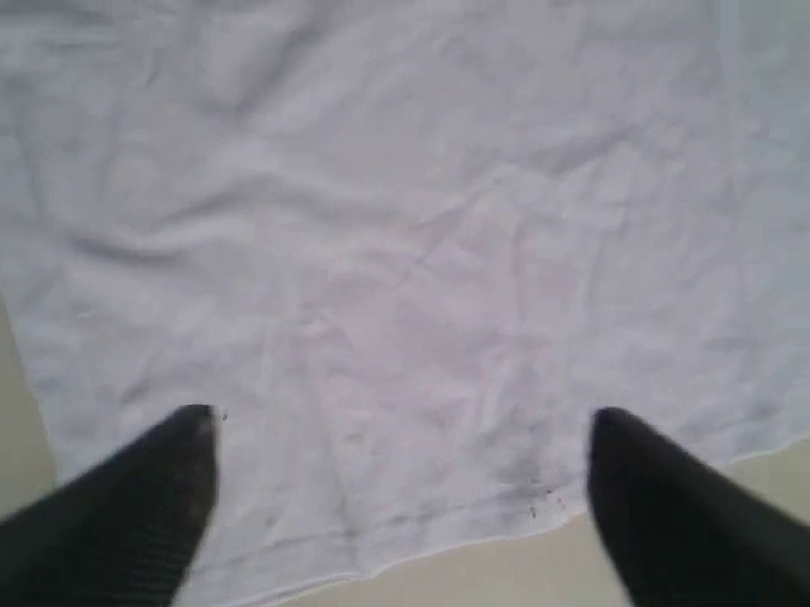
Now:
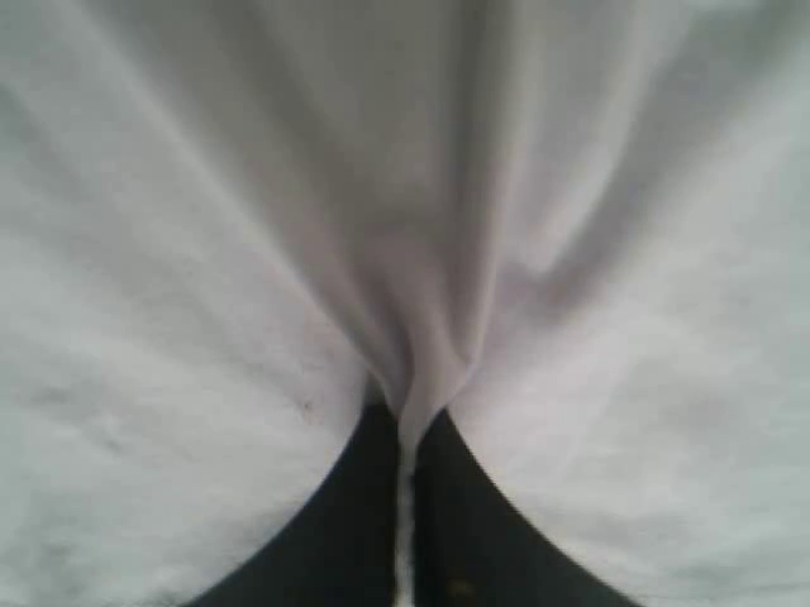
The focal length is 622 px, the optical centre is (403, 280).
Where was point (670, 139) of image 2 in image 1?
[594, 261]
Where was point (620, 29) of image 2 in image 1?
[570, 238]
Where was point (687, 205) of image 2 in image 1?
[607, 278]
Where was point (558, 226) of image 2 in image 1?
[570, 296]
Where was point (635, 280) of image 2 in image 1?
[600, 306]
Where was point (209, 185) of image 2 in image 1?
[461, 313]
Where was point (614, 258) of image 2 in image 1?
[591, 301]
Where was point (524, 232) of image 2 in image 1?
[560, 300]
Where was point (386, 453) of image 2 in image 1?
on the gripper
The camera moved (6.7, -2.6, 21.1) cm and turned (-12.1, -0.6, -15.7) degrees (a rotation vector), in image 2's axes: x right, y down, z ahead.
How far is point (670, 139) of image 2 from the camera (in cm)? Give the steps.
In image 1: (594, 261)
Lens distortion: small
Corrected for the turn = (594, 261) rotated by (12.1, 0.6, 15.7) degrees = (621, 184)
Shift in x = 621 − 670 = -49 px
Pixels from centre = 621 − 403 = 218 px
Depth = (focal length × move right − pixels from centre × move ahead) ÷ shift = (622 × 6.7 − 218 × 21.1) ÷ (-49) = (4167.4 − 4599.8) ÷ (-49) = -432.4 ÷ (-49) = 8.8 cm
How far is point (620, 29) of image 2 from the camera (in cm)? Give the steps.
In image 1: (570, 238)
Lens distortion: small
Corrected for the turn = (570, 238) rotated by (12.1, 0.6, 15.7) degrees = (606, 154)
Shift in y = 154 − 29 = 125 px
Pixels from centre = 154 − 280 = -126 px
Depth = (focal length × move down − pixels from centre × move ahead) ÷ shift = (622 × (-2.6) − (-126) × 21.1) ÷ 125 = (-1617.2 − (-2658.6)) ÷ 125 = 1041.4 ÷ 125 = 8.3 cm
